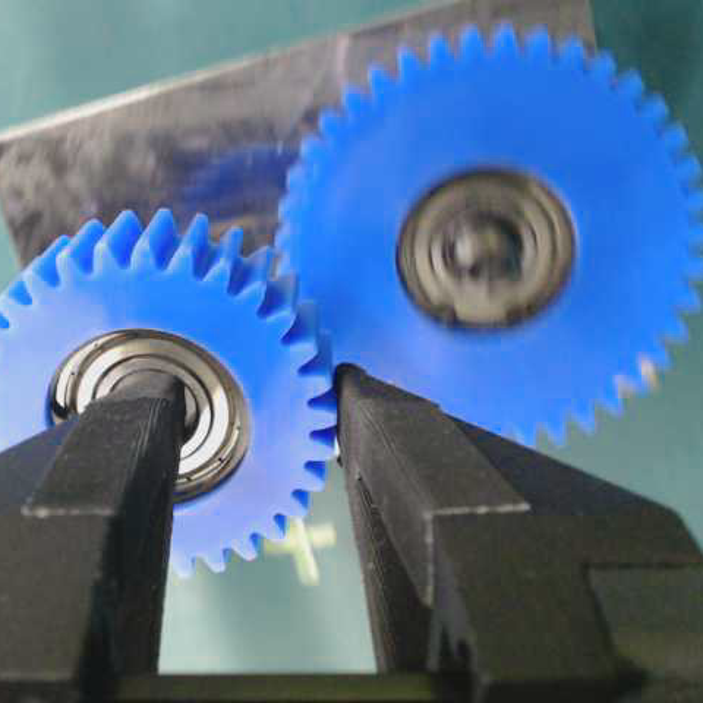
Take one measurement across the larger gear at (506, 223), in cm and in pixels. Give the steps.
Actual size ≈ 8.0 cm
Opposite edges: (319, 137), (693, 310)
Size in the image = sqrt((693 - 319)^2 + (310 - 137)^2) = 412 px
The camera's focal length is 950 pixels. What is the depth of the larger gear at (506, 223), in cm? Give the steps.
Distance from the camera = focal length * actual size / size in the image = 950 * 8.0 / 412 = 18.4 cm
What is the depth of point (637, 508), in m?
0.10
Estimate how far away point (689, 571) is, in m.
0.09
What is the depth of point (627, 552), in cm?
8.8
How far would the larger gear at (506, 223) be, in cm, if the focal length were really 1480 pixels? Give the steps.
Distance from the camera = focal length * actual size / size in the image = 1480 * 8.0 / 412 = 28.7 cm
